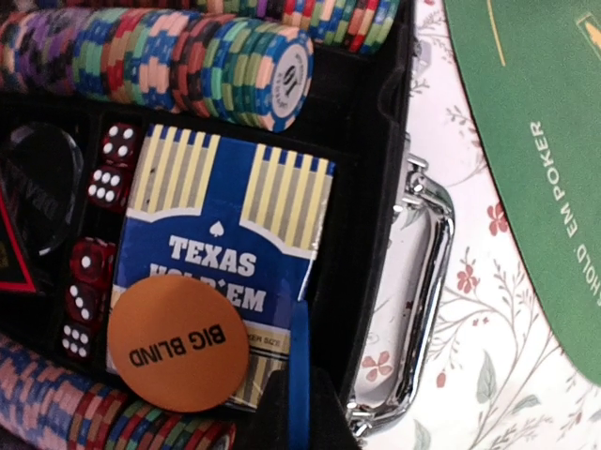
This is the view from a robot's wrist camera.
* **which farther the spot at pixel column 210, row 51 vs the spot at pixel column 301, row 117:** spot at pixel column 301, row 117
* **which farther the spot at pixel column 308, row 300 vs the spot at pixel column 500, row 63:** spot at pixel column 500, row 63
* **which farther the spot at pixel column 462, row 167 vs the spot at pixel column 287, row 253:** spot at pixel column 462, row 167
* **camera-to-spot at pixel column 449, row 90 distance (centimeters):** 14.3
